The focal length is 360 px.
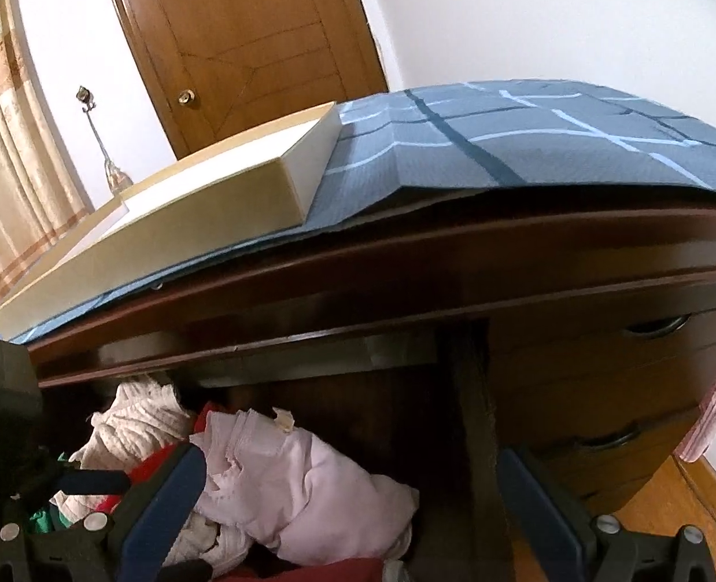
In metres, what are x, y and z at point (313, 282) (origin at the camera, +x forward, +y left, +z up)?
(0.144, 0.018, 0.004)

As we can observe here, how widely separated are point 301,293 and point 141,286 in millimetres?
86

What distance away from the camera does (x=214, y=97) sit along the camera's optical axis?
3.897 ft

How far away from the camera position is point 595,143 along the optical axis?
160 millimetres

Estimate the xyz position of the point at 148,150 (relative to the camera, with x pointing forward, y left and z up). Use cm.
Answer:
(119.4, 83.4, 60.6)

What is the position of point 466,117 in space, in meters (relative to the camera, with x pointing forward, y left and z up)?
(0.254, -0.086, 0.142)

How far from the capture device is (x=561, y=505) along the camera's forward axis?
0.067 m

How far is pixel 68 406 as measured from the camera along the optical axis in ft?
0.980

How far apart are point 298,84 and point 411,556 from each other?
4.949ft

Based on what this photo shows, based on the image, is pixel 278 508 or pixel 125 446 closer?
pixel 278 508

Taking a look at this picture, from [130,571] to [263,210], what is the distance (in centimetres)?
13.6

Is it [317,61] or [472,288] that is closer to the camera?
[472,288]

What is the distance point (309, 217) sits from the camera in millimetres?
147

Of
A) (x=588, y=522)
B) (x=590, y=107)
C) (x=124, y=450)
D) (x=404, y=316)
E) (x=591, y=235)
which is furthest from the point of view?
(x=590, y=107)

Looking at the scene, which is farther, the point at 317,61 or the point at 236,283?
the point at 317,61

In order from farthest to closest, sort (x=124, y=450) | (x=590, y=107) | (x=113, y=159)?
(x=113, y=159) → (x=590, y=107) → (x=124, y=450)

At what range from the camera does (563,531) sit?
0.060m

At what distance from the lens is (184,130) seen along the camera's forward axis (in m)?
1.214

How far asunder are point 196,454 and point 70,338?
0.516 ft

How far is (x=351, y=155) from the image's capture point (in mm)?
217

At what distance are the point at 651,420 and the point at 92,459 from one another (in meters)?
0.527

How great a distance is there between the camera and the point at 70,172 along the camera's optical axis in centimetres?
105.8

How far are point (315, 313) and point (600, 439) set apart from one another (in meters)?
0.334
